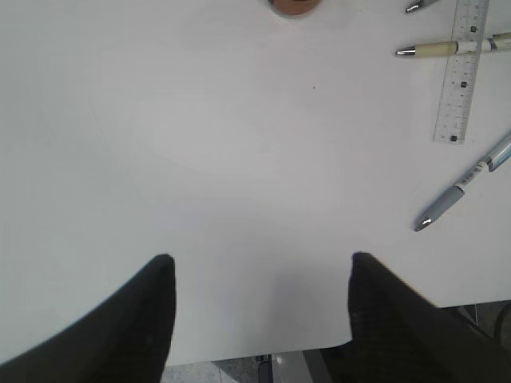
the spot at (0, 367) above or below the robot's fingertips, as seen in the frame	below
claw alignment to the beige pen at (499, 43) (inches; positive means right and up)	+8.6, +2.3
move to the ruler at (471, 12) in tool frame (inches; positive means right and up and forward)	+7.7, +3.3, +11.7
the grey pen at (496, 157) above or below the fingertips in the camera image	above
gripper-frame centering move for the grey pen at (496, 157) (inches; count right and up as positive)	+8.4, -1.5
